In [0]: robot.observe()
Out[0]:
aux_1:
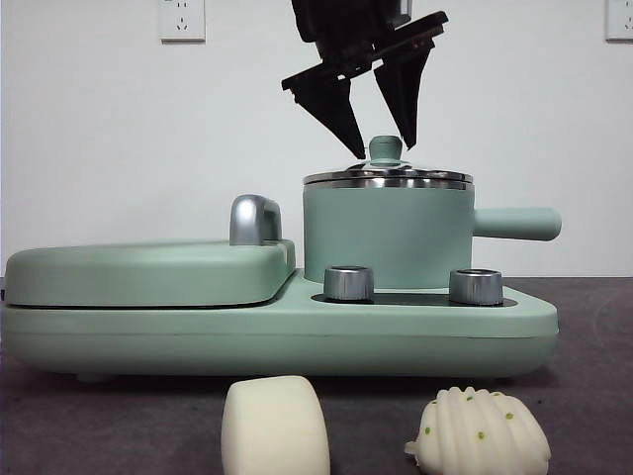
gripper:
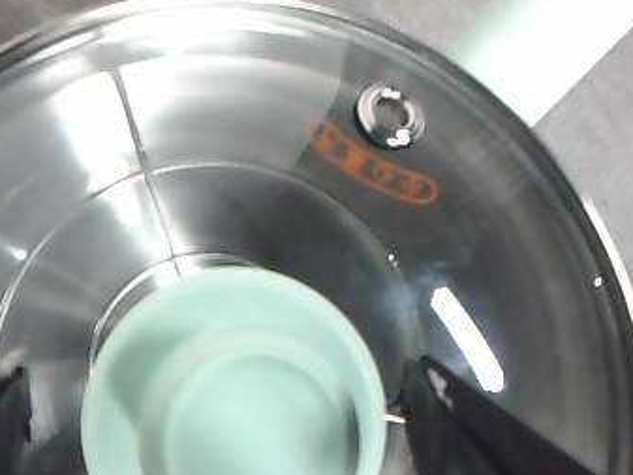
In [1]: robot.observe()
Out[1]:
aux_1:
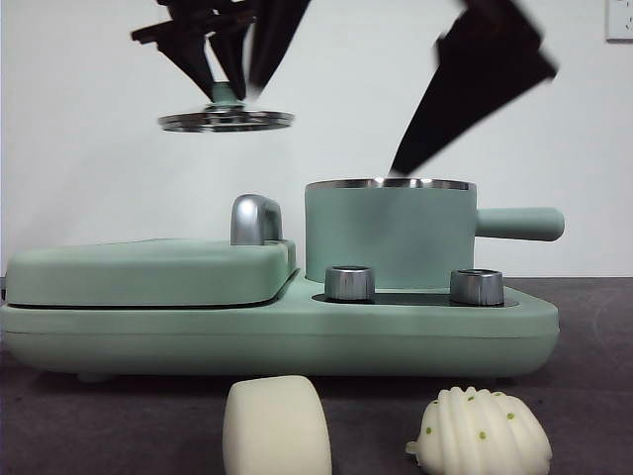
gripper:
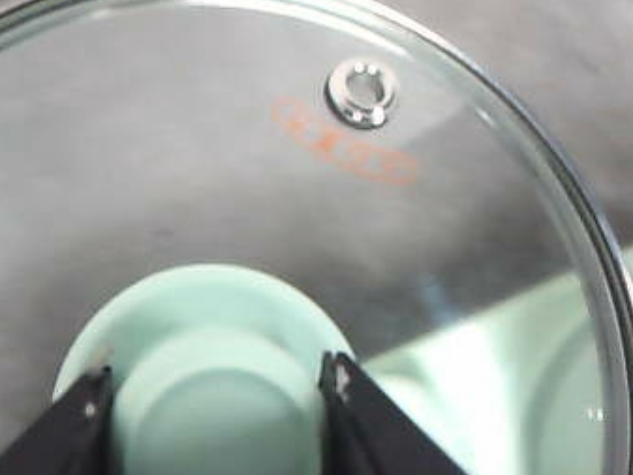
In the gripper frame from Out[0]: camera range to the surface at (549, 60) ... 203 mm
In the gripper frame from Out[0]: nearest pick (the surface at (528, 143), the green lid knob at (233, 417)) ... the green lid knob at (233, 417)
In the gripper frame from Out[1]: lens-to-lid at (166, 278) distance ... 128 mm
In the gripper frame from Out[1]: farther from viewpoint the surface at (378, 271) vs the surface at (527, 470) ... the surface at (378, 271)
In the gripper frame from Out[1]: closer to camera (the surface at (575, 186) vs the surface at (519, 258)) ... the surface at (575, 186)
